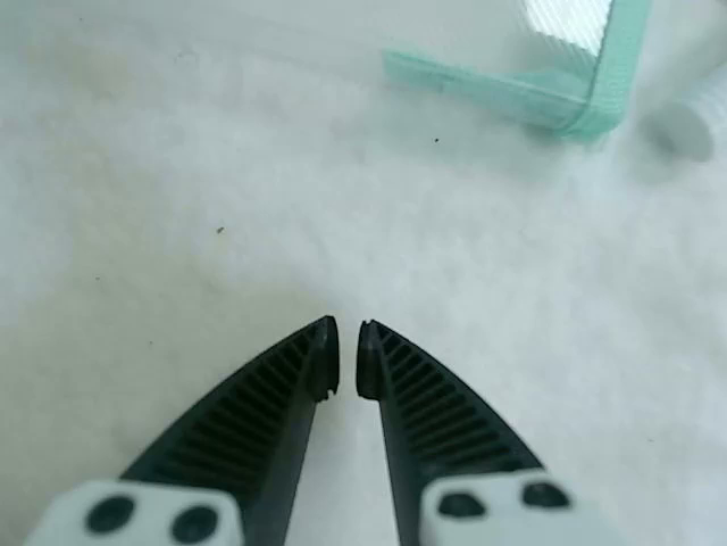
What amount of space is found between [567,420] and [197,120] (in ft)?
0.538

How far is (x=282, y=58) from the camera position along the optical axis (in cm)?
18.5

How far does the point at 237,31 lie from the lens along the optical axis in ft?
0.605

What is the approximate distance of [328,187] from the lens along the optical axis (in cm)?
18.0

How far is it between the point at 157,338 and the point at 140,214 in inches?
1.71

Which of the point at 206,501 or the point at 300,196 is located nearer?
the point at 206,501

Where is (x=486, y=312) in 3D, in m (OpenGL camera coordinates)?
(0.038, -0.013, -0.175)

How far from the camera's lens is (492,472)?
8.5 centimetres

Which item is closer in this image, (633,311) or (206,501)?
(206,501)

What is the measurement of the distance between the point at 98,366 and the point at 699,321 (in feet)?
0.668

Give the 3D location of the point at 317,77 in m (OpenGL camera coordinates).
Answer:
(-0.021, 0.070, -0.184)

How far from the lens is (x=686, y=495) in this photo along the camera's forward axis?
0.551 feet

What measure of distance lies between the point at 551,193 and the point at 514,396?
0.071 metres

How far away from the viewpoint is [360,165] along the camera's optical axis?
0.181 meters

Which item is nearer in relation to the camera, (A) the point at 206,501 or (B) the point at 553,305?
(A) the point at 206,501

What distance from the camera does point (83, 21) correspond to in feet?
0.599

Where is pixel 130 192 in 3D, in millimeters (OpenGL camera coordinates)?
(-86, 28, -179)

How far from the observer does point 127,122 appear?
182mm

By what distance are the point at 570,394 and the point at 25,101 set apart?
214 millimetres

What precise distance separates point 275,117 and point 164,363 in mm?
93

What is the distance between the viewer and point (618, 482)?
16.8 cm
